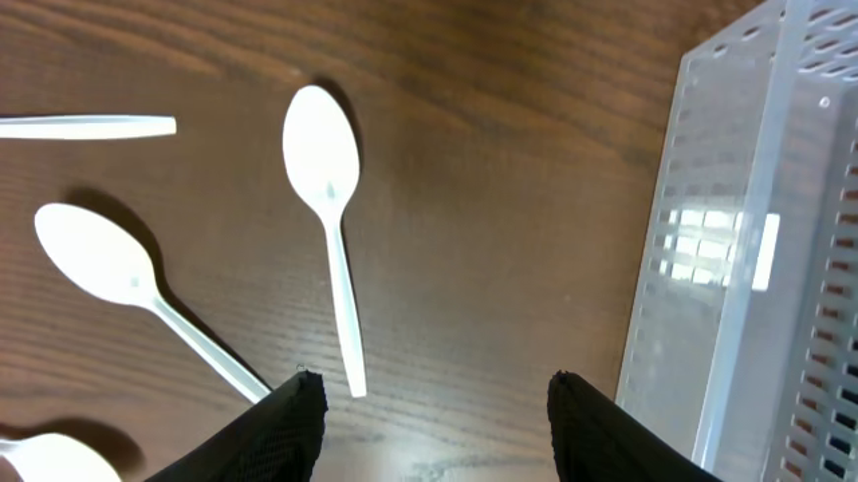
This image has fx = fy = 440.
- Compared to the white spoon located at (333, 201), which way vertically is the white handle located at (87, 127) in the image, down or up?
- Up.
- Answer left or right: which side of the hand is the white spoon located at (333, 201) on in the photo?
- Left.
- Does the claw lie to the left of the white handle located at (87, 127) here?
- No.
